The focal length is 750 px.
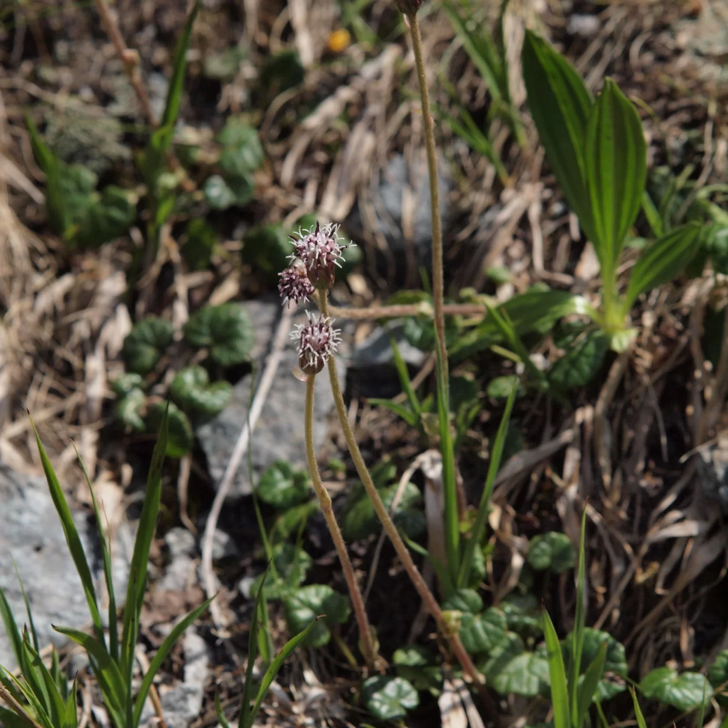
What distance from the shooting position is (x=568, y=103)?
238cm

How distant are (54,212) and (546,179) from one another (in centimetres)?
214

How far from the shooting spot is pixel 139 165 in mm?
3371

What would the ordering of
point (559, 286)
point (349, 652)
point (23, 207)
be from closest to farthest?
1. point (349, 652)
2. point (559, 286)
3. point (23, 207)

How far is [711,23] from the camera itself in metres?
3.26

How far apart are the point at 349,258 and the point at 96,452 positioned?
49.7 inches

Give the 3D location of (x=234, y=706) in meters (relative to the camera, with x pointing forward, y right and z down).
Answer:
(2.22, -0.38, 1.01)

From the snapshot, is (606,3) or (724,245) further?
(606,3)

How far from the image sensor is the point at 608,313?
2.46 m

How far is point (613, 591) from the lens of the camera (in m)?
2.26

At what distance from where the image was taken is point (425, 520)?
92.4 inches

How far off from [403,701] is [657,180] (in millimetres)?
2086

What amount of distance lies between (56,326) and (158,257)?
0.52m

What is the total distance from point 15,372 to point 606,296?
227 cm

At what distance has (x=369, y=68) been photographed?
12.0ft

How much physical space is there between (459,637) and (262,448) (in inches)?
40.6

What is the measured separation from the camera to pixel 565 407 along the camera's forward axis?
253cm

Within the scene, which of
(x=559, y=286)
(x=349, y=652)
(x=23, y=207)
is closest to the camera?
(x=349, y=652)

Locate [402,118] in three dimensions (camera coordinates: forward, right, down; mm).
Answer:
(3480, 179, -1138)

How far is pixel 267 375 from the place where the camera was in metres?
2.95

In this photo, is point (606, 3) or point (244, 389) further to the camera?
point (606, 3)

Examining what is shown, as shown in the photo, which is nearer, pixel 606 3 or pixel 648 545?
pixel 648 545

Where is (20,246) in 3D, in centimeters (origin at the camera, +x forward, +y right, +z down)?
(323, -148, -51)
